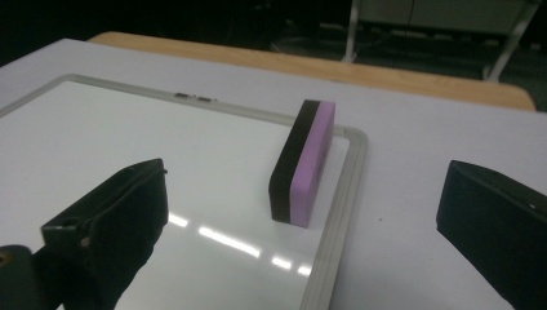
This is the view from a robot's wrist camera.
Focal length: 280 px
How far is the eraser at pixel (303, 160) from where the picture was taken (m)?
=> It's 0.201 metres away.
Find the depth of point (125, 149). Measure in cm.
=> 29.5 centimetres, roughly.
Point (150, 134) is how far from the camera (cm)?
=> Maybe 31.0 centimetres.
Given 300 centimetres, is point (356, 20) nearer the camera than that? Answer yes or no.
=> Yes.
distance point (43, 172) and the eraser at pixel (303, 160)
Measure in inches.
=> 10.4 inches or so.
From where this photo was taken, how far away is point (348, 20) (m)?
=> 1.804 metres.
